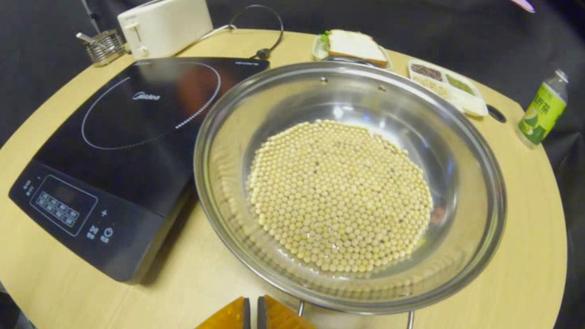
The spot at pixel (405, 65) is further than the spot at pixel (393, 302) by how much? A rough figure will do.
14 inches.
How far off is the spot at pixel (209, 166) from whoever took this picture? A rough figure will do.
8 inches.
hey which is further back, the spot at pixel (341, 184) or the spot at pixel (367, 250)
The spot at pixel (341, 184).
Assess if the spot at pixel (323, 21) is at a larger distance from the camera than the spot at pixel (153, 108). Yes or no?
Yes.
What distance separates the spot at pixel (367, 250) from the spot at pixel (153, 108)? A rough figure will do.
12 inches.
